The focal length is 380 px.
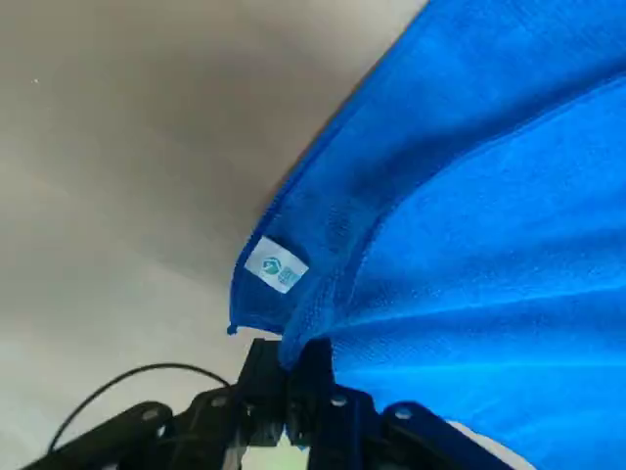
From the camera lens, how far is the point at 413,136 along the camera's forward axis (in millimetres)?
170

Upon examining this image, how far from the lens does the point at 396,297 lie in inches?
8.22

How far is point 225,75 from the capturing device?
0.163m

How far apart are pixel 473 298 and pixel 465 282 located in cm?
1.2

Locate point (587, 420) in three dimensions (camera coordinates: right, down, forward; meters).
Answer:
(0.190, 0.127, 0.263)

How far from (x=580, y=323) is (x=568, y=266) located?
4.7cm

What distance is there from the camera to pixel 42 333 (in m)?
0.258

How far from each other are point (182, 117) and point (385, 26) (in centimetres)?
9.7

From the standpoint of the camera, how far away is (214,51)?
15.8 cm

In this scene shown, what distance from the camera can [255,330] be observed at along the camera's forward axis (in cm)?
24.3

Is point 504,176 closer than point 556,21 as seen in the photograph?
No

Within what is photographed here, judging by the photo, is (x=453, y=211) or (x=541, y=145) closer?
(x=541, y=145)

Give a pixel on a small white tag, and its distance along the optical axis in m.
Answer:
[276,267], 0.206 m

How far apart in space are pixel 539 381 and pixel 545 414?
1.37 inches

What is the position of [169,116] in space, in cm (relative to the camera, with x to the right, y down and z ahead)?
(-6.8, -5.7, 17.4)

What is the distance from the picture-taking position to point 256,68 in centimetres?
16.1

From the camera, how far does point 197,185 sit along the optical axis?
0.629 feet

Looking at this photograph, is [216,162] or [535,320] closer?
[216,162]
